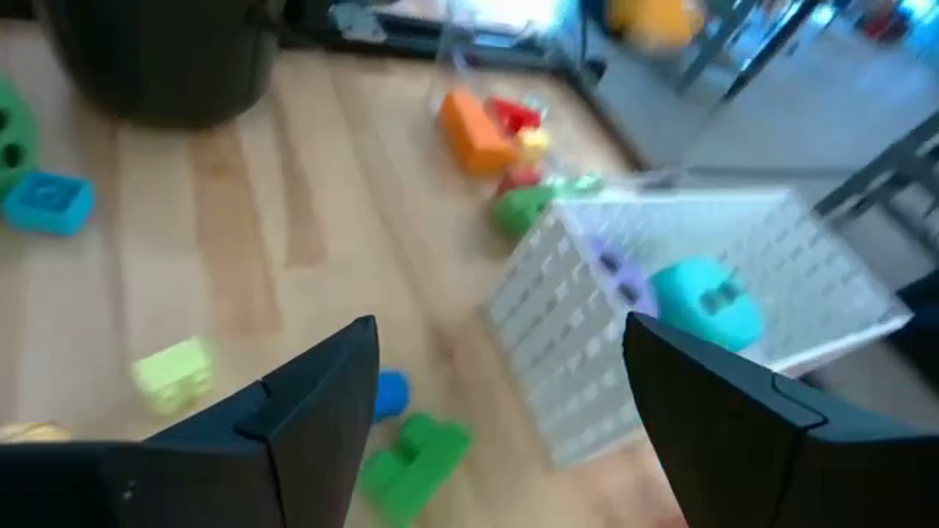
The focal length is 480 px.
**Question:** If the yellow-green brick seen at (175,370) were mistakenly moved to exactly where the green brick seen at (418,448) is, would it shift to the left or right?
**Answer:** right

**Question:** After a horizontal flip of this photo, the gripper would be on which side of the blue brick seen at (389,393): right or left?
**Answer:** left

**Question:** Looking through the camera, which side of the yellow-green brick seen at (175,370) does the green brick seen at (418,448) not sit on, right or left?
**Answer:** left

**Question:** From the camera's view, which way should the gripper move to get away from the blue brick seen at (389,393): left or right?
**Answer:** right

